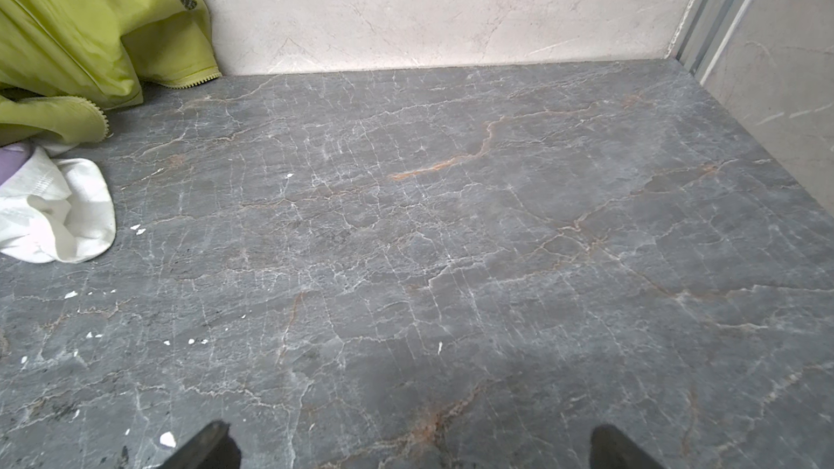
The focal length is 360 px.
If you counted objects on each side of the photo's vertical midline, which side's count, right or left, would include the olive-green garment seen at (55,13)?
left
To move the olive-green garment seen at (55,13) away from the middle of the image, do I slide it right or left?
left
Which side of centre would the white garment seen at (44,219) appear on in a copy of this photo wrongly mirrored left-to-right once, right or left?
right
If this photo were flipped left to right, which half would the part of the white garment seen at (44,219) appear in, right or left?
right
